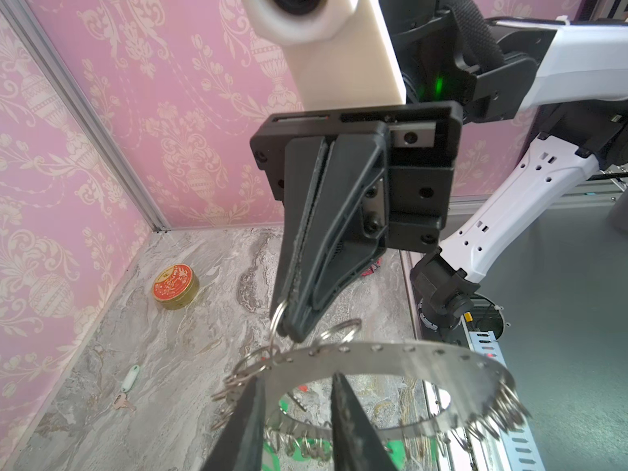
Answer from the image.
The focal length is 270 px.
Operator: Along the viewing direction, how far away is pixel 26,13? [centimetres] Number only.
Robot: 49
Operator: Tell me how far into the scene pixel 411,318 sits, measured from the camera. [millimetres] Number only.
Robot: 537
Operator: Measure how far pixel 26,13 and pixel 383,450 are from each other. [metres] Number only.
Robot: 0.84
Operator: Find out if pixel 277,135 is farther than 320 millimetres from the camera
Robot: no
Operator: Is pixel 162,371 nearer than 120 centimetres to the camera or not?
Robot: yes
